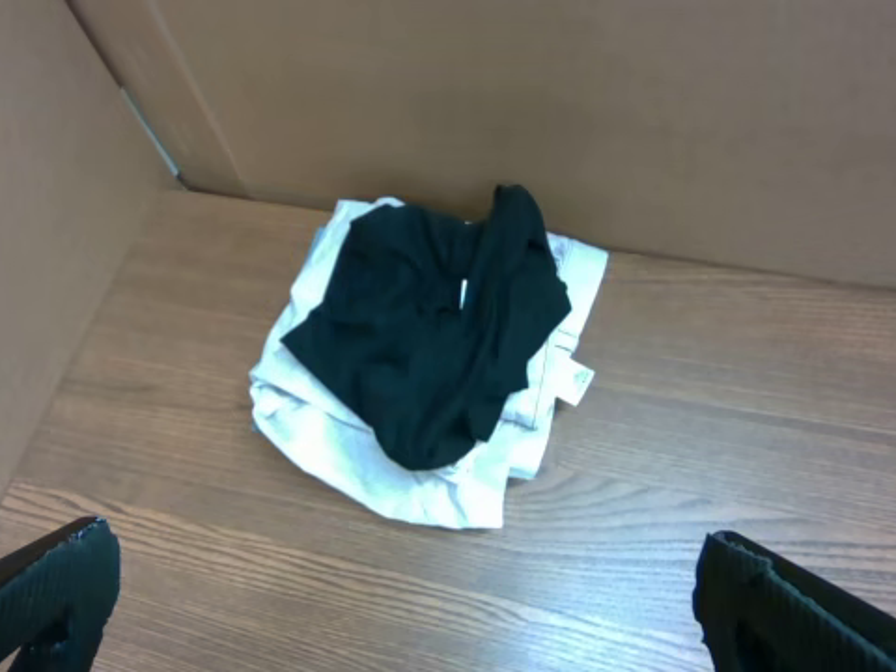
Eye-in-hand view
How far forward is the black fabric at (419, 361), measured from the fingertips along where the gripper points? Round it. 36 centimeters forward.
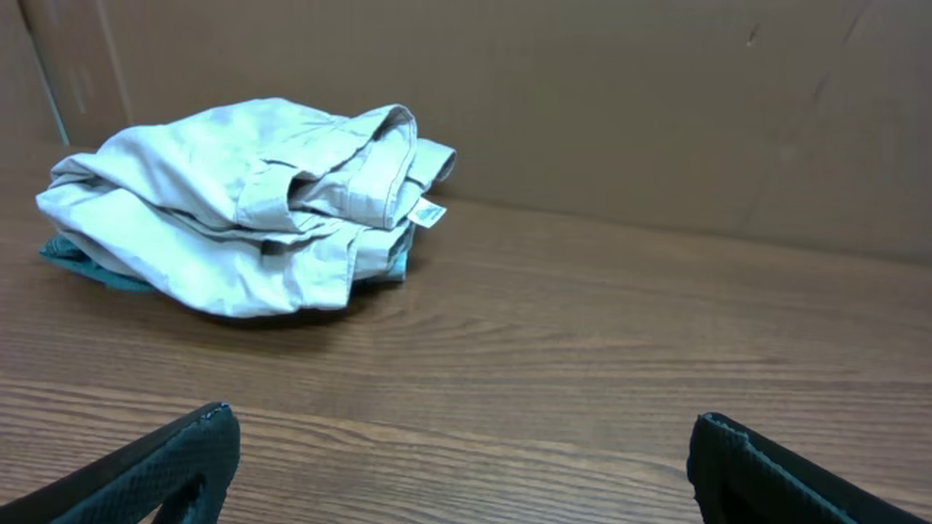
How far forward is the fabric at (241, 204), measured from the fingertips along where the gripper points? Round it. 24 centimeters forward.
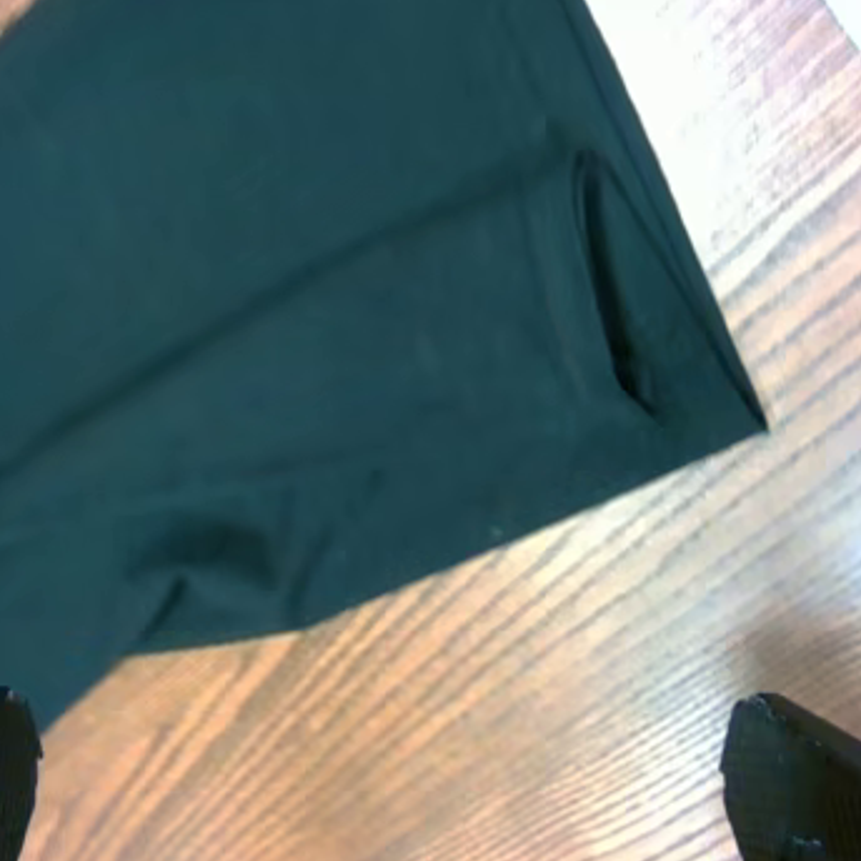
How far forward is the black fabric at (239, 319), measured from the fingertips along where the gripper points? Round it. 25 centimeters forward.
